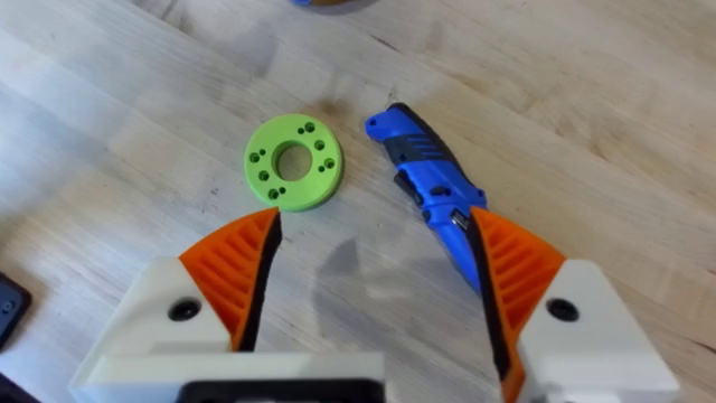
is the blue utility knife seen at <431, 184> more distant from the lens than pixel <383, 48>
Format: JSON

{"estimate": false}

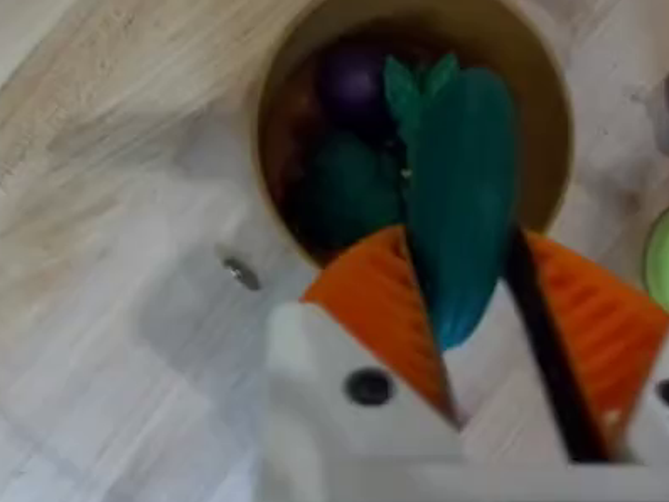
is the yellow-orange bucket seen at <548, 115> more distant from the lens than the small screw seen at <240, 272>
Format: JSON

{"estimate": false}

